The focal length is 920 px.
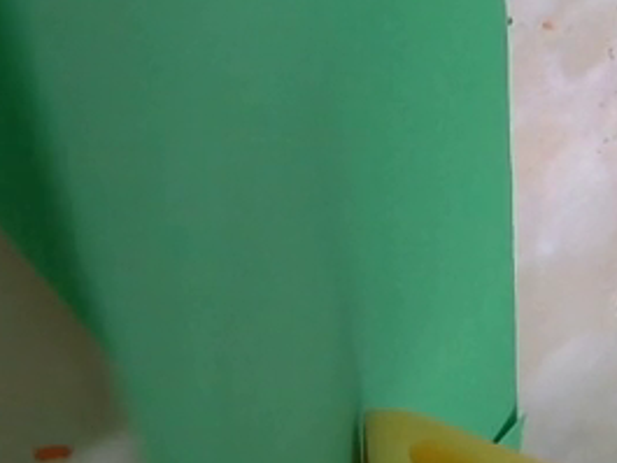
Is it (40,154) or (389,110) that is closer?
(40,154)

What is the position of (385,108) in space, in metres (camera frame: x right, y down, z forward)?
(0.008, -0.013, 0.096)

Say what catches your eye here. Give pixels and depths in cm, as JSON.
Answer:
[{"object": "folded green paper", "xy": [254, 15], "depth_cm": 8.0}]

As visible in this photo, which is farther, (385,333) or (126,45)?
(385,333)

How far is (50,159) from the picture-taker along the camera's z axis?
2.99 inches

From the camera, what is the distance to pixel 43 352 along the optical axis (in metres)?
0.094

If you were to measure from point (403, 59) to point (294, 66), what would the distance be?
0.015 metres

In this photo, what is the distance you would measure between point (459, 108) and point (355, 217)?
0.063 ft

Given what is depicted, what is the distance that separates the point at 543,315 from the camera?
0.143m

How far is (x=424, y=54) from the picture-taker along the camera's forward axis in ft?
0.321

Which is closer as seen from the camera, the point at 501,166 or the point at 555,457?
the point at 501,166

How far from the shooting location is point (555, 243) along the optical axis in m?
0.136

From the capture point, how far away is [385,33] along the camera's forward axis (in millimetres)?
92

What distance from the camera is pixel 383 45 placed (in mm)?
93

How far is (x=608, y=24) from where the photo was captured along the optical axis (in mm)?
122

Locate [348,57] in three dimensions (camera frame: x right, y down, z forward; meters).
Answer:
(0.004, -0.017, 0.090)

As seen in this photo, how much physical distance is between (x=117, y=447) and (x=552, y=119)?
0.227 ft

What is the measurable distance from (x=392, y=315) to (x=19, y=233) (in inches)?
1.74
